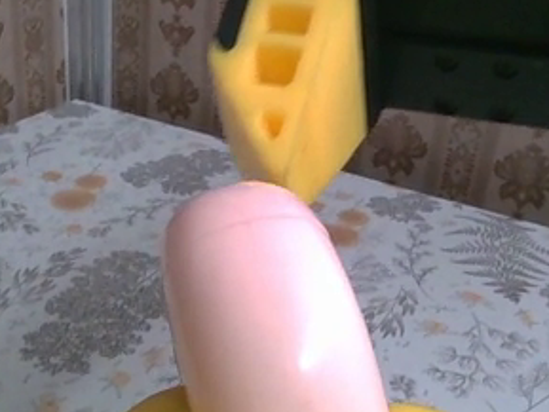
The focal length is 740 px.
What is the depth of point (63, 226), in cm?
62.2
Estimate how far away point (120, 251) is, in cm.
59.5
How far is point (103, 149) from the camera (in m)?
0.778
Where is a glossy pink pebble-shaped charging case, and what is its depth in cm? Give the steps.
Pixel: (280, 380)
Opposite edges: (193, 411), (377, 363)
Size in pixels = √((377 − 193)² + (411 − 363)²) = 190 px
Real size ≈ 1.9 cm
Depth = focal length × real size / size in pixels = 740 × 1.9 / 190 = 7.4 cm
